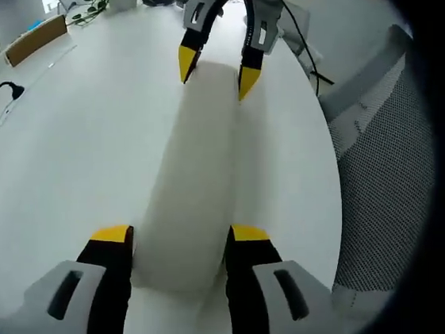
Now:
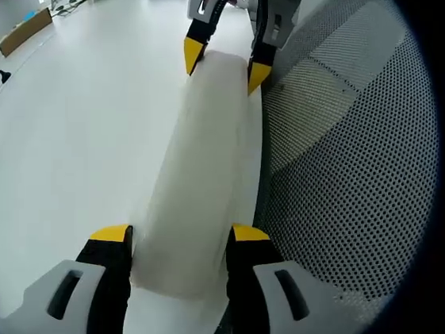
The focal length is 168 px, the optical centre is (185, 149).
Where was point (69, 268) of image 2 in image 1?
on the gripper
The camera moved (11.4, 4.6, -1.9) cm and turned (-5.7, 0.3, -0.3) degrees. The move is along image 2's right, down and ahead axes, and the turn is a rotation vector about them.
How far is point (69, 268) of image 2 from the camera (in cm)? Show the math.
In image 1: it moves with the camera, so can't triangulate
Estimated depth ≈ 4.3 cm
